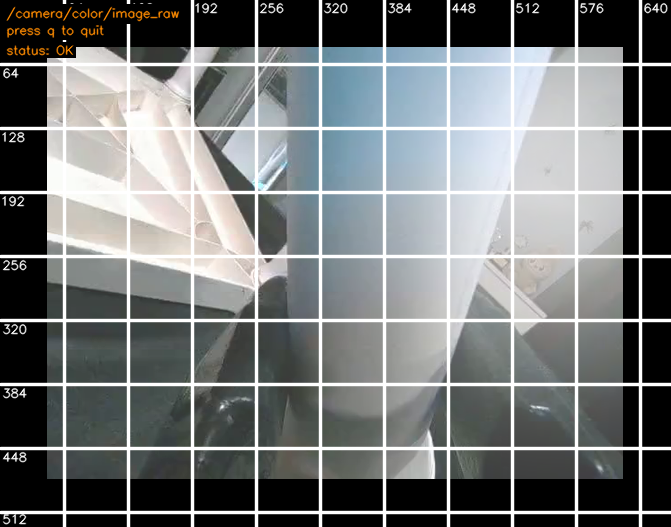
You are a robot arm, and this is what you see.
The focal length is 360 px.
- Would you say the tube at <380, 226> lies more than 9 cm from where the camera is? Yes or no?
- no
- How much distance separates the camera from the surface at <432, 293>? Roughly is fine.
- roughly 7 cm
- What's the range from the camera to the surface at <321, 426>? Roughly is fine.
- roughly 8 cm
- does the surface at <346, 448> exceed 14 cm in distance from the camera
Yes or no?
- no
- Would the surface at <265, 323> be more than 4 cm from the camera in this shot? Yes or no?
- yes
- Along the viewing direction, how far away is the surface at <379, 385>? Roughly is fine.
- roughly 8 cm
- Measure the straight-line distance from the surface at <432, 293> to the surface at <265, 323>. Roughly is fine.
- roughly 4 cm
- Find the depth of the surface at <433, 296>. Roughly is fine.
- roughly 7 cm
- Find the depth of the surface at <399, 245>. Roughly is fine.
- roughly 6 cm
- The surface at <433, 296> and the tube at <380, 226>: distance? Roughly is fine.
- roughly 2 cm
